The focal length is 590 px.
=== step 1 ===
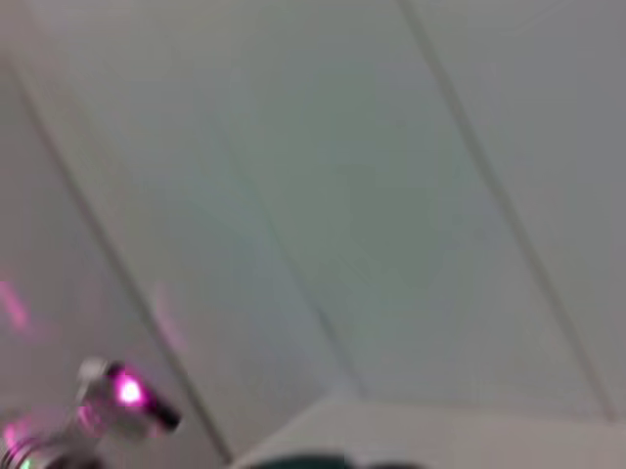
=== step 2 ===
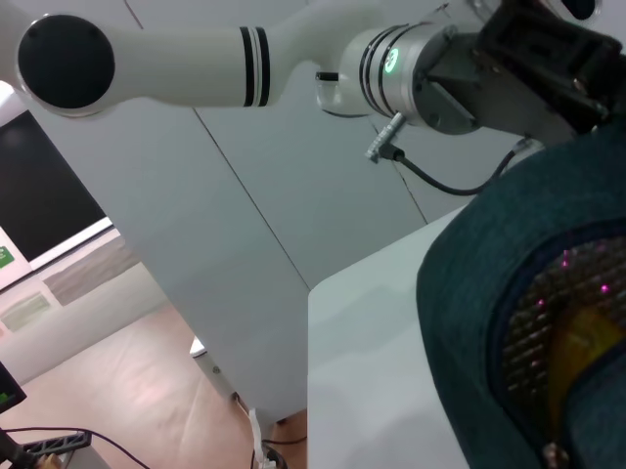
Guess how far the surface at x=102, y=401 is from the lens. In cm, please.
264.3
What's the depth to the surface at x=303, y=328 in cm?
169.8
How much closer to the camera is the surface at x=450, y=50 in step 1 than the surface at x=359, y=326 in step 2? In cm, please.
11.0
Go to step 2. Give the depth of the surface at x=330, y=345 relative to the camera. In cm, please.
59.3
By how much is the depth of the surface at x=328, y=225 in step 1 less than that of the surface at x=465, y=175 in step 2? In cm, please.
79.1
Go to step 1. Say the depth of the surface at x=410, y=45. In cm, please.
51.4
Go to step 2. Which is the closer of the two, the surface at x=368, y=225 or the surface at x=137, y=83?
surface at x=137, y=83
